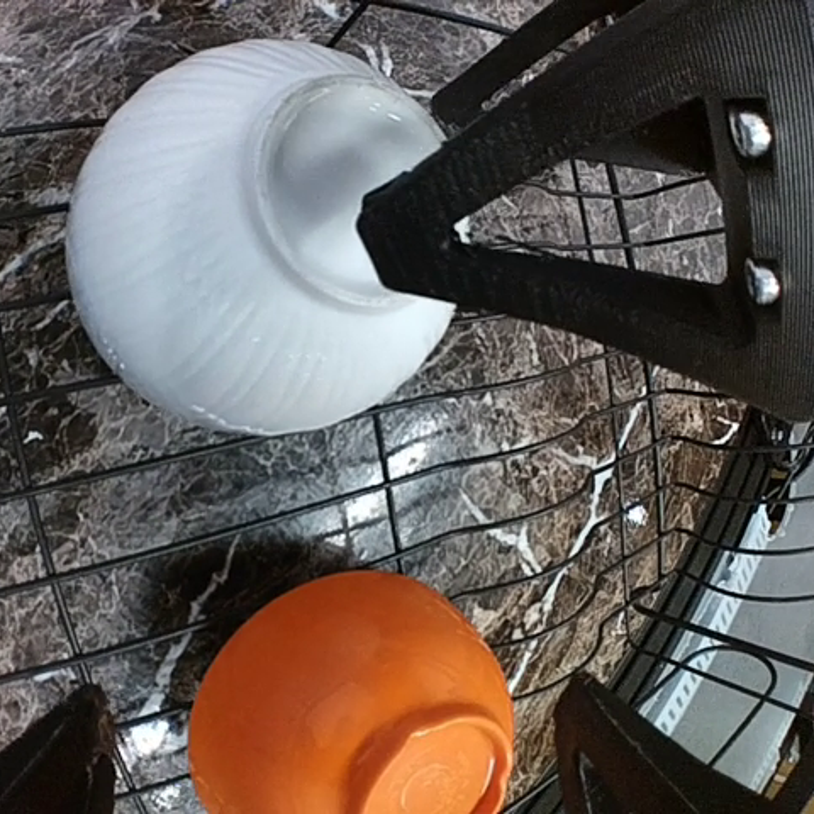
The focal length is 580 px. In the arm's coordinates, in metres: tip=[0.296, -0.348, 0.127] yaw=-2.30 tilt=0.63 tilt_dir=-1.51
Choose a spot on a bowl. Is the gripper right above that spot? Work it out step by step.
Bowl: pixel (358, 699)
Spot straight below the gripper: (186, 574)
Error right in the image ≈ 0.028 m
Error up in the image ≈ -0.023 m
Image right, in the arm's axes = (cos(yaw), sin(yaw)) = (cos(-2.30), sin(-2.30)) = (-0.666, -0.746)
Image up, in the arm's axes = (-sin(yaw), cos(yaw)) = (0.746, -0.666)
Move = error right × image right + error up × image up = 0.028 × (-0.666, -0.746) + (-0.023) × (0.746, -0.666) = (-0.036, -0.006) m
New position = tip + move = (0.296, -0.348) + (-0.036, -0.006) = (0.260, -0.354) m
Distance to move = √((-0.036)² + (-0.006)²) = 0.036 m
Lined up (within 0.02 m)? 0.036 ≥ 0.02, so no
